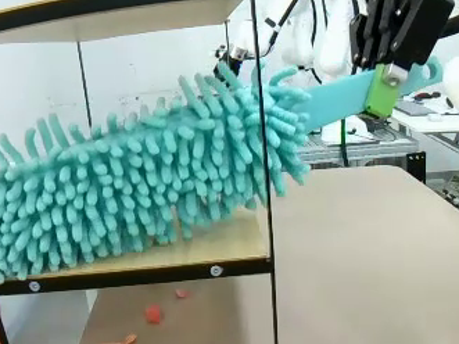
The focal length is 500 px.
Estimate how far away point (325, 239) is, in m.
0.750
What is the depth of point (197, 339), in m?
0.534
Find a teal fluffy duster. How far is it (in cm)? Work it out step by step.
Location: (164, 171)
Edge pixels: (126, 120), (161, 244)
Span in the image = sqrt((161 - 126)**2 + (244 - 120)**2) = 129 px
Actual span ~ 8.8 cm
Depth = focal length * actual span / span in the image = 500 * 8.8 / 129 = 34.1 cm
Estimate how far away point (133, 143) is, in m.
0.321
